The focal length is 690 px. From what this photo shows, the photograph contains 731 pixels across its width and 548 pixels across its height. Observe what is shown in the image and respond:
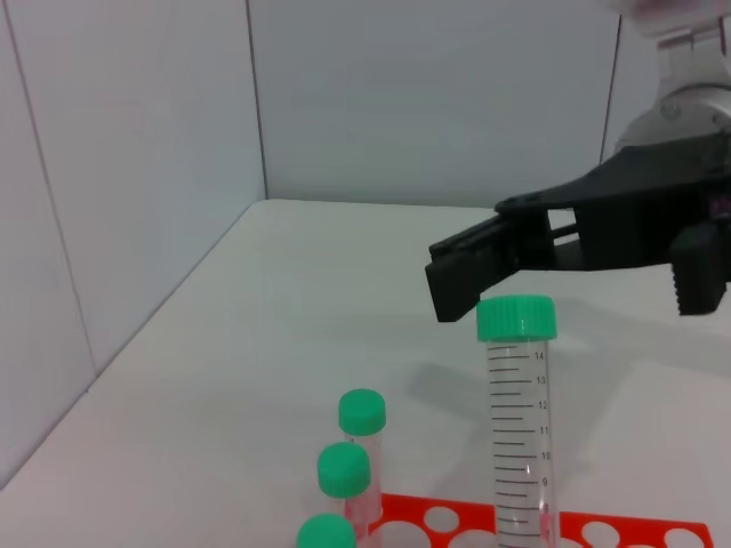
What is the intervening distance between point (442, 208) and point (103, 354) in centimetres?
40.4

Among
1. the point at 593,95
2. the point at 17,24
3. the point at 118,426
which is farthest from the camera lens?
the point at 593,95

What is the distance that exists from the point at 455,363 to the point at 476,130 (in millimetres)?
321

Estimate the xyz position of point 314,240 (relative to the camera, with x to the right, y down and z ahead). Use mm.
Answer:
(-44, -38, 710)

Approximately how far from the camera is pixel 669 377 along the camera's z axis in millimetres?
502

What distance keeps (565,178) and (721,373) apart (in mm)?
309

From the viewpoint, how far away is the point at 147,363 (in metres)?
0.525

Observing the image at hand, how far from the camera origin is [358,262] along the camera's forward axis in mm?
665

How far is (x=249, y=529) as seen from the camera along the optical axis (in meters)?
0.388

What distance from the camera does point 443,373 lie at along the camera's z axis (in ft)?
1.671

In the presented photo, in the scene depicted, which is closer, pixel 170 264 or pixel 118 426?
pixel 118 426

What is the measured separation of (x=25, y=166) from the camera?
41.4cm

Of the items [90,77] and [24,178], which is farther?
[90,77]

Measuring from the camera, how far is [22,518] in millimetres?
396

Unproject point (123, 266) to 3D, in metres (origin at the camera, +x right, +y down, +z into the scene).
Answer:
(-0.178, -0.008, 0.533)

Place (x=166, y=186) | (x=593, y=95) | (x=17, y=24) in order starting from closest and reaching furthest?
(x=17, y=24), (x=166, y=186), (x=593, y=95)

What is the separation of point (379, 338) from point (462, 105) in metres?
0.309

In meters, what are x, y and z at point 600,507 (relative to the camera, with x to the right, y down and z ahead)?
(0.137, 0.131, 0.397)

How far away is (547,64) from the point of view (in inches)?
27.70

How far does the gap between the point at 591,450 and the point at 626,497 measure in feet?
0.131

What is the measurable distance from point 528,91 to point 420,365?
0.350m

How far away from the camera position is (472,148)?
75.6 centimetres
